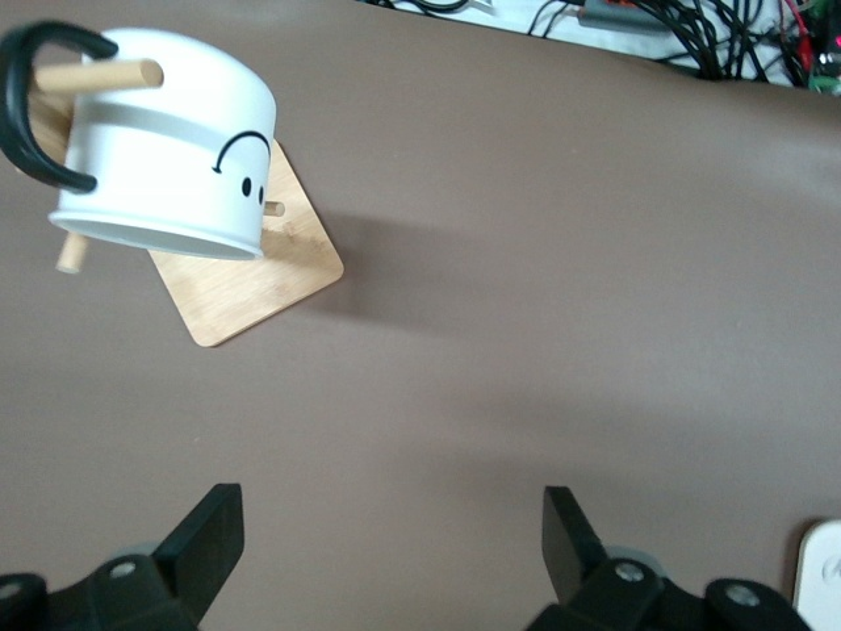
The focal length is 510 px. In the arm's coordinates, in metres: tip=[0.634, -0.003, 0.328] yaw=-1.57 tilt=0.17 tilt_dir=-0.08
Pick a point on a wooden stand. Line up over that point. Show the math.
Wooden stand: at (249, 271)
Spot straight below the gripper: (410, 413)
Error right in the picture ≈ -0.154 m
Error up in the picture ≈ 0.140 m
Picture right, in the arm's axes = (cos(yaw), sin(yaw)) = (cos(-1.57), sin(-1.57)) = (0.001, -1.000)
Picture up, in the arm's axes = (-sin(yaw), cos(yaw)) = (1.000, 0.001)
Move = error right · picture right + error up · picture up = -0.154 · (0.001, -1.000) + 0.140 · (1.000, 0.001) = (0.140, 0.154) m
New position = tip + move = (0.634, -0.003) + (0.140, 0.154) = (0.774, 0.151) m
Length of the move = √(0.140² + 0.154²) = 0.208 m
Already lined up (within 0.02 m)? 0.208 ≥ 0.02, so no
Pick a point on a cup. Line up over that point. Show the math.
Cup: at (166, 143)
Spot straight below the gripper: (410, 413)
Error right in the picture ≈ -0.096 m
Error up in the picture ≈ 0.142 m
Picture right, in the arm's axes = (cos(yaw), sin(yaw)) = (cos(-1.57), sin(-1.57)) = (0.001, -1.000)
Picture up, in the arm's axes = (-sin(yaw), cos(yaw)) = (1.000, 0.001)
Move = error right · picture right + error up · picture up = -0.096 · (0.001, -1.000) + 0.142 · (1.000, 0.001) = (0.142, 0.096) m
New position = tip + move = (0.634, -0.003) + (0.142, 0.096) = (0.776, 0.093) m
Length of the move = √(0.142² + 0.096²) = 0.171 m
Already lined up (within 0.02 m)? 0.171 ≥ 0.02, so no
